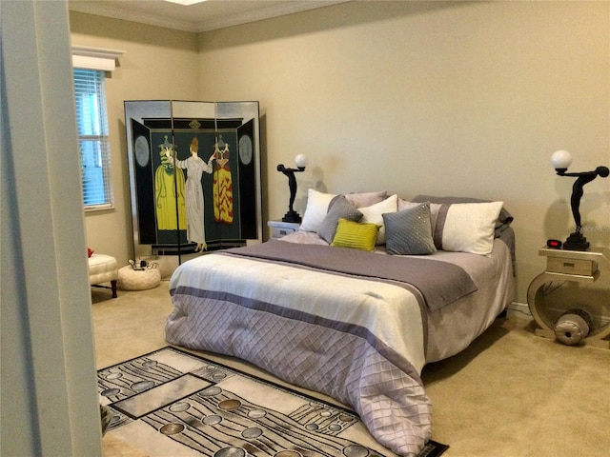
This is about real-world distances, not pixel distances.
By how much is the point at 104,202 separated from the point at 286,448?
3.80 m

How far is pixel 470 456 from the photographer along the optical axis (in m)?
2.30

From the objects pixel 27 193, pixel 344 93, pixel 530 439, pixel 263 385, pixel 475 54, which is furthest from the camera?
pixel 344 93

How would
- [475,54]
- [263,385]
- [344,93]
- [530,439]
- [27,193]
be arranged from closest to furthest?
[27,193] → [530,439] → [263,385] → [475,54] → [344,93]

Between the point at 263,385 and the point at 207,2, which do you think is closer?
the point at 263,385

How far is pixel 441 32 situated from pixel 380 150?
43.6 inches

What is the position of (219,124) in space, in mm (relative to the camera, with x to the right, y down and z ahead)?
(-890, -1089, 5434)

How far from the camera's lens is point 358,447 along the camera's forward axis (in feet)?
7.78

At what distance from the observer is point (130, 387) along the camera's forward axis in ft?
9.91

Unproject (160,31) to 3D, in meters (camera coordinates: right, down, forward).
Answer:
(-1.57, -2.14, 5.65)

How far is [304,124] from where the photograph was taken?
5273 millimetres

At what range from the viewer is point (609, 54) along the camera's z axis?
11.7 feet

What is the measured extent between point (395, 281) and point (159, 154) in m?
3.21

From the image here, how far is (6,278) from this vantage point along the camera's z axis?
488 millimetres

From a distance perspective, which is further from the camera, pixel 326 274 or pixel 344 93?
pixel 344 93

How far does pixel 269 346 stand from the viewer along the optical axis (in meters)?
3.07

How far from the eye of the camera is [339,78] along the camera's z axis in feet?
16.2

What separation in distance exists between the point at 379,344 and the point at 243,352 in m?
1.04

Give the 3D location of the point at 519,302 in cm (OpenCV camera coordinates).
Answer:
(170, 58, 412)

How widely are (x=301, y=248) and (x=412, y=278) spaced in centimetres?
102

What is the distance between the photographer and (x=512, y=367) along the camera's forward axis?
323 centimetres

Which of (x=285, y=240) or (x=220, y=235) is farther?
(x=220, y=235)

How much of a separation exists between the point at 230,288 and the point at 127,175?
2.78 meters
